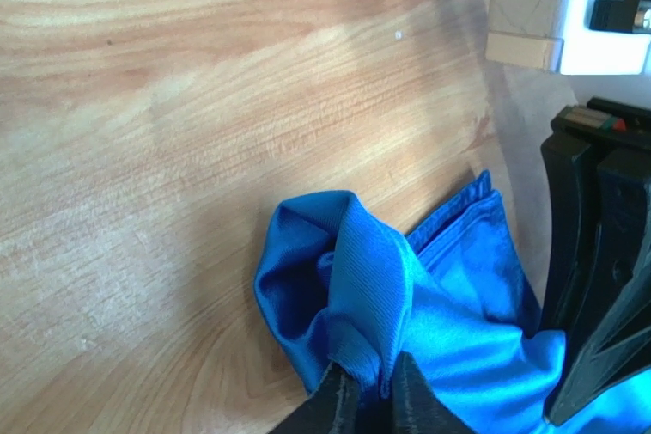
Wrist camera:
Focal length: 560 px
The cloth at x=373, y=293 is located 2.1 cm from the end effector's fingertips.
